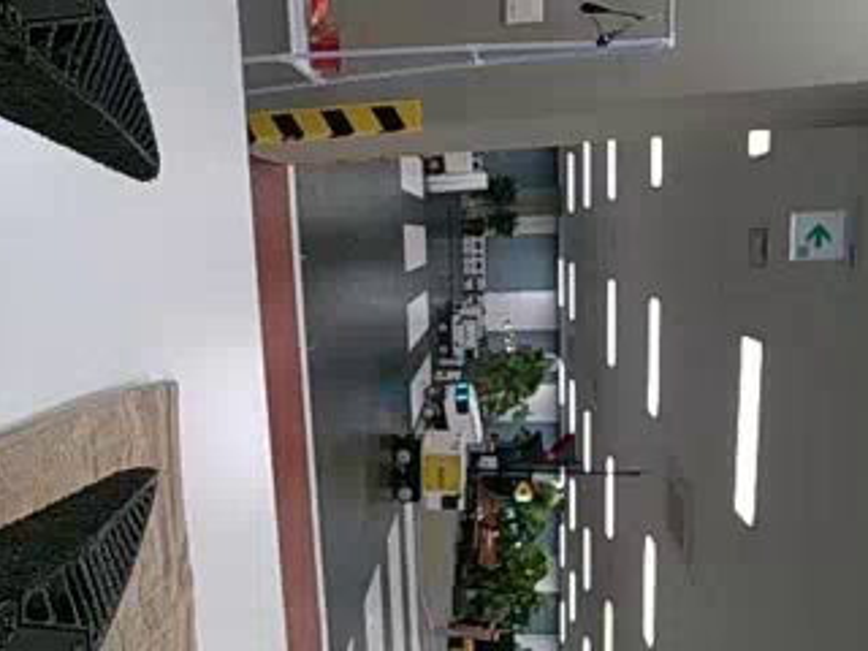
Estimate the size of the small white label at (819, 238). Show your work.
Actual size ≈ 21.3 cm
Opposite edges: (819, 212), (819, 259)
Size in the image = 259 − 212 = 47 px
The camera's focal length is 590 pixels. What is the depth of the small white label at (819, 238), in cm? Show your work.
Depth = focal length × actual size / size in the image = 590 × 21.3 / 47 = 267.4 cm
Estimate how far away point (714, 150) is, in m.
4.457
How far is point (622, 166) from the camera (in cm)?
763.9
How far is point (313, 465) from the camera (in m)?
3.388
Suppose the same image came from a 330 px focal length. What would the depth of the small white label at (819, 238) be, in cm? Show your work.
Depth = focal length × actual size / size in the image = 330 × 21.3 / 47 = 149.6 cm
